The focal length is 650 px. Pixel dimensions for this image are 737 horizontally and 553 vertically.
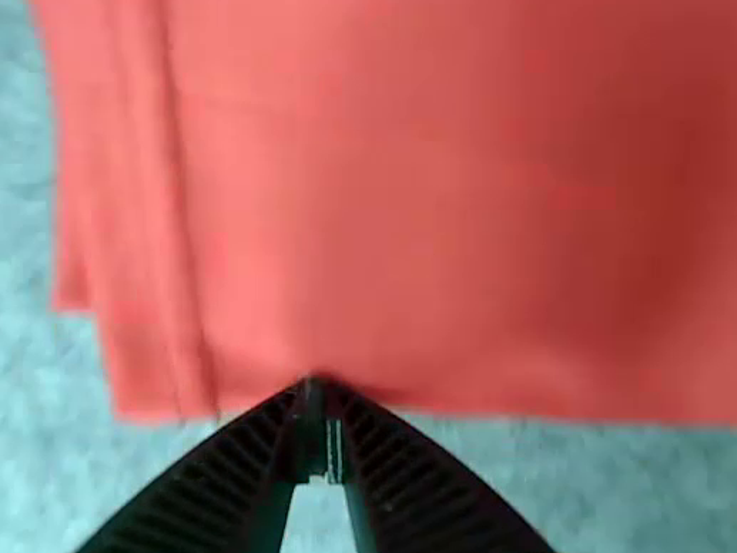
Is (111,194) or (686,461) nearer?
(111,194)

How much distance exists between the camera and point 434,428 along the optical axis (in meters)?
0.144

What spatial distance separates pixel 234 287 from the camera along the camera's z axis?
119 millimetres

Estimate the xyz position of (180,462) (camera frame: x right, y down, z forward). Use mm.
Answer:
(-30, 29, 101)

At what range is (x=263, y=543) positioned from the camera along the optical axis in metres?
0.095

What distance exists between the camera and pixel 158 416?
0.136m

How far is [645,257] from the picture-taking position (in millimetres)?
124

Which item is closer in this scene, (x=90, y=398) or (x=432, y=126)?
(x=432, y=126)

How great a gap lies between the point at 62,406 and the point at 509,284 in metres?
0.096

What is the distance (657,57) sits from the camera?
10.5 centimetres

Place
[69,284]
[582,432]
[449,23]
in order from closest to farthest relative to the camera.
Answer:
[449,23]
[69,284]
[582,432]

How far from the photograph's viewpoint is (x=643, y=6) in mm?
100

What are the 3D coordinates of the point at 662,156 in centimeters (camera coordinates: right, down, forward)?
(5.0, -2.0, 11.3)

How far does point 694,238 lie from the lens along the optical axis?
0.122 metres

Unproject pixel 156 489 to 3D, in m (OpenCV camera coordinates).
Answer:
(-0.031, 0.032, 0.095)

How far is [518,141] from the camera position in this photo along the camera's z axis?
0.363 feet

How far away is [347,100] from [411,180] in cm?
1.8

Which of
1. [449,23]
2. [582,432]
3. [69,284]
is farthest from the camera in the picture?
[582,432]

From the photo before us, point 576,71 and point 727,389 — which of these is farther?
point 727,389

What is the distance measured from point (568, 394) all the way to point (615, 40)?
7.0cm

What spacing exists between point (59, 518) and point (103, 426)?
0.113 ft

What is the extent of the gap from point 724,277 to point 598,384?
0.032 metres

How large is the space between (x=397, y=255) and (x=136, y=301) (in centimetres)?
5.0
